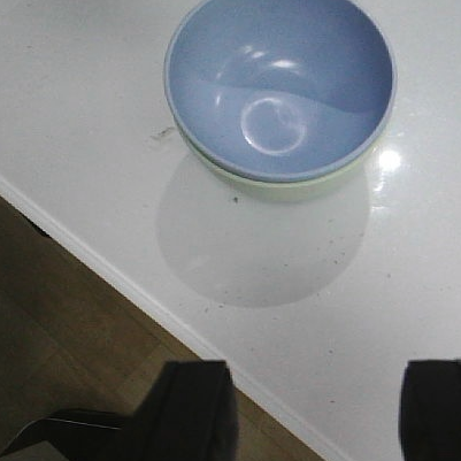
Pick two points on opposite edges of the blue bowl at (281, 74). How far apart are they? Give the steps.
Actual span: about 13.3 cm
Edges: (166, 85), (393, 85)
Span in pixels = 393 - 166 = 227 px
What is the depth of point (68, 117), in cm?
40.9
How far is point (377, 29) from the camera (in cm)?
34.0
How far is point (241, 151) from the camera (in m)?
0.37
